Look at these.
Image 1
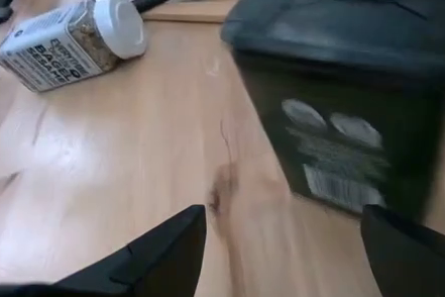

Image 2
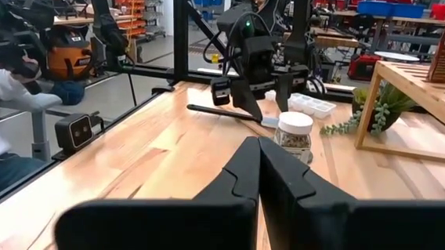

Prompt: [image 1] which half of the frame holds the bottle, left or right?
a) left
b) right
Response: a

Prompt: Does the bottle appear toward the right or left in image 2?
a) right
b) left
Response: a

